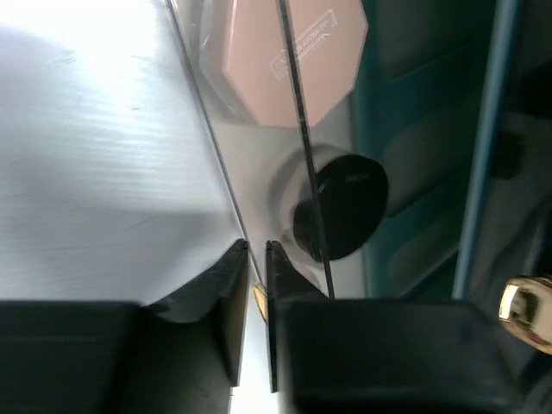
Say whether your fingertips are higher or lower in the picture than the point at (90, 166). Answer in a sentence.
The fingertips are lower in the picture.

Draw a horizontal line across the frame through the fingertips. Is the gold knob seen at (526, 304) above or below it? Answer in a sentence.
The gold knob seen at (526, 304) appears below the fingertips in the frame.

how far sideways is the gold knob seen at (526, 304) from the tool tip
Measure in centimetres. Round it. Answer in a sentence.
The left/right gap between the gripper fingers and the gold knob seen at (526, 304) measures 12 cm right.

